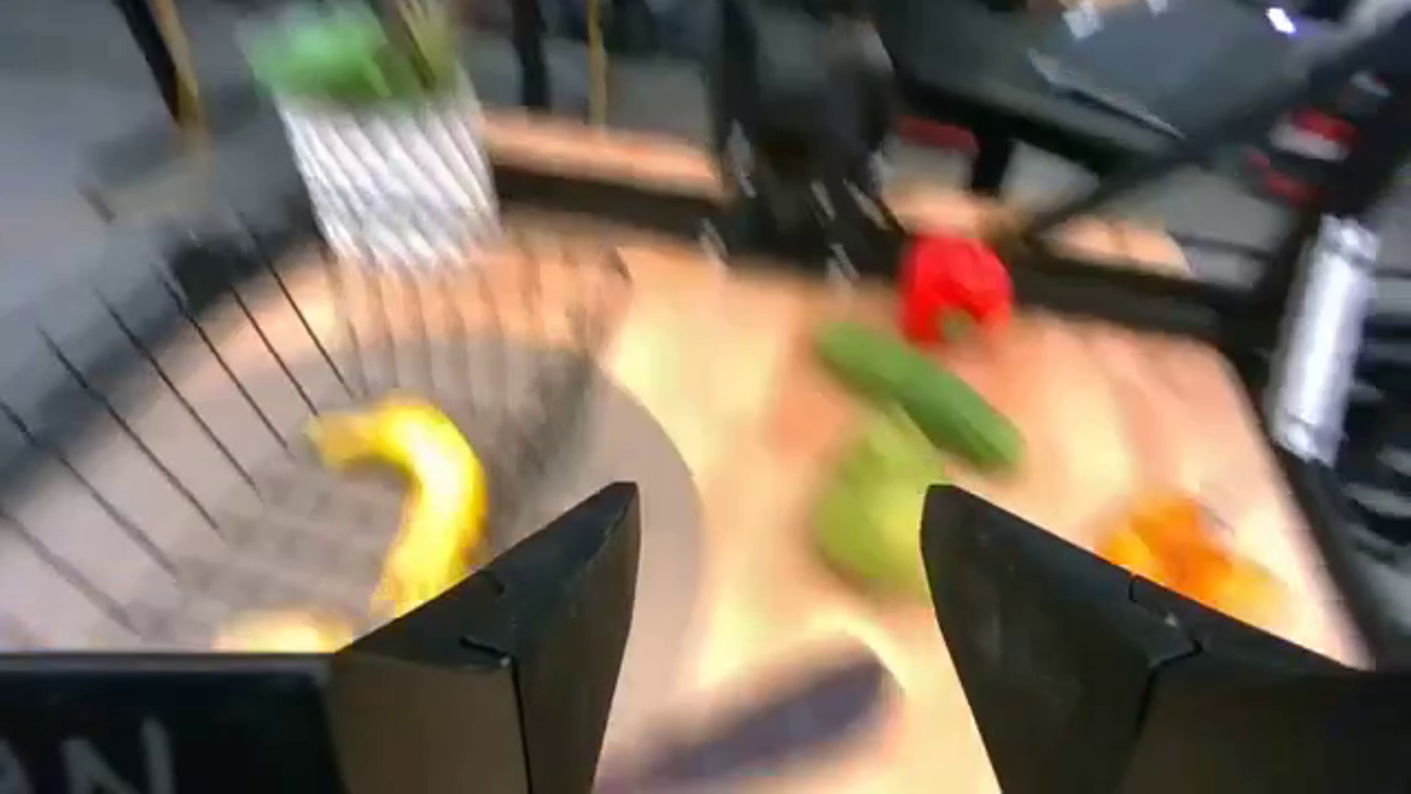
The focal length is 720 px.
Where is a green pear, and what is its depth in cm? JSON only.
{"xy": [867, 501], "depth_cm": 35.4}
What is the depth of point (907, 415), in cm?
45.9
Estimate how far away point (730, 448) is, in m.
0.448
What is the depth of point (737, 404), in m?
0.476
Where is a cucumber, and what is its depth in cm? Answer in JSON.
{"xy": [920, 395], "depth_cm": 45.0}
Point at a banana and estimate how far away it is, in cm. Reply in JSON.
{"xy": [426, 497], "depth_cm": 36.8}
